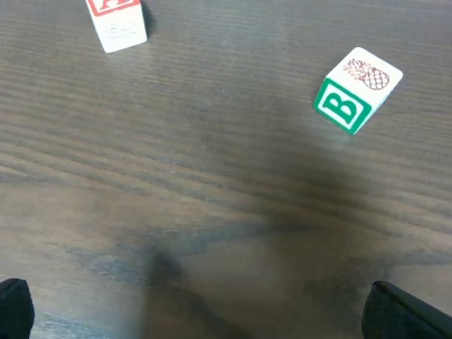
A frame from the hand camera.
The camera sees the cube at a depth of 22.1cm.
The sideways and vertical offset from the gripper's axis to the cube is 4.9cm left and 6.3cm up.
